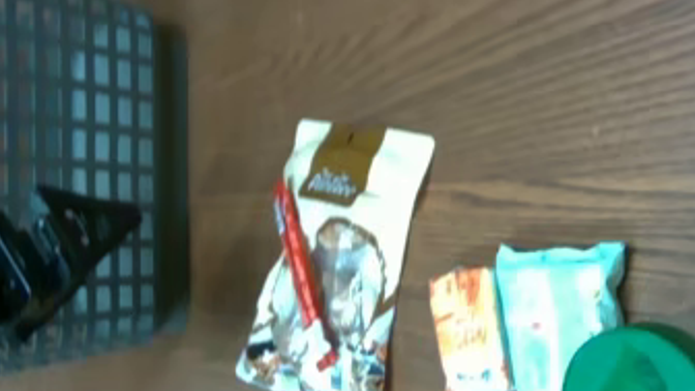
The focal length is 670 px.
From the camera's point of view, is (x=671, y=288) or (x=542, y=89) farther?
(x=542, y=89)

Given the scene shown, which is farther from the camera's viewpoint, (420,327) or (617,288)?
(420,327)

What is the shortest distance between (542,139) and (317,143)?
204 millimetres

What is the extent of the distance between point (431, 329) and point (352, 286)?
68 mm

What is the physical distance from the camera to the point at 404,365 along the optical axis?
0.474 m

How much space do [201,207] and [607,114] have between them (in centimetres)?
44.1

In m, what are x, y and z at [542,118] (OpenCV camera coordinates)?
(0.117, -0.045, 0.402)

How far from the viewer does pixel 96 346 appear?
64.3cm

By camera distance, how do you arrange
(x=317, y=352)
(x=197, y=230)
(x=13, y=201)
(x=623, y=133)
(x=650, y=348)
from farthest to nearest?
(x=197, y=230), (x=13, y=201), (x=317, y=352), (x=623, y=133), (x=650, y=348)

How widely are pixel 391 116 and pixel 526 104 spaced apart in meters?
0.115

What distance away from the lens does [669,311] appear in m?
0.336

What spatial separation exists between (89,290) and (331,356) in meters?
0.268

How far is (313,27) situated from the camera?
575 millimetres

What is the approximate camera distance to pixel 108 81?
66.2cm

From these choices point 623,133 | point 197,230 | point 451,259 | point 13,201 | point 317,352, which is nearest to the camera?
point 623,133

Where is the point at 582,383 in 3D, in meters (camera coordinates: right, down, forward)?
(0.105, 0.084, 0.288)

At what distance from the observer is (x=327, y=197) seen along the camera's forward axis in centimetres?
51.0

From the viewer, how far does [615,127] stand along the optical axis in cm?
36.7

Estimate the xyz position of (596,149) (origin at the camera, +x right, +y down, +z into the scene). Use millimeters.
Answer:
(141, -25, 375)

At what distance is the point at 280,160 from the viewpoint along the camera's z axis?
59.9 centimetres

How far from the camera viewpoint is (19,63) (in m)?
0.604

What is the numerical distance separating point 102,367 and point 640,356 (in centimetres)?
76.0

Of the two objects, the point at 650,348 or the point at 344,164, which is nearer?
the point at 650,348
